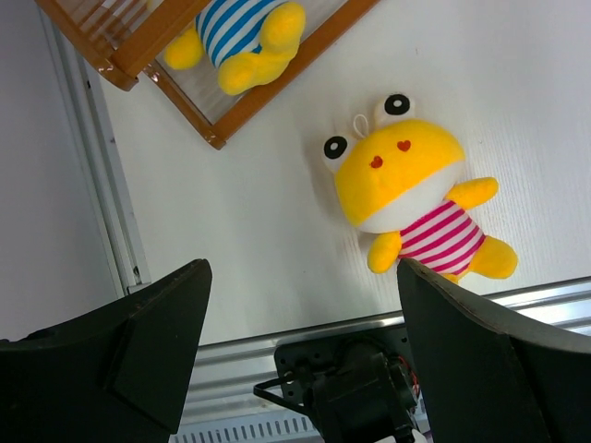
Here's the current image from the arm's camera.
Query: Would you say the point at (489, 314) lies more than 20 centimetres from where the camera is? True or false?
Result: False.
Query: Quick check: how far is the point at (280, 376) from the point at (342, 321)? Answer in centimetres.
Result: 9.8 centimetres.
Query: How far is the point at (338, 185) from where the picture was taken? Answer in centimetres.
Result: 34.8 centimetres.
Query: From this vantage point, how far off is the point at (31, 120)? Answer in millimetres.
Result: 409 millimetres.
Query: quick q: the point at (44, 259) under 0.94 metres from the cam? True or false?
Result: True.
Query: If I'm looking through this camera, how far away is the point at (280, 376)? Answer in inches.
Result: 16.7 inches.
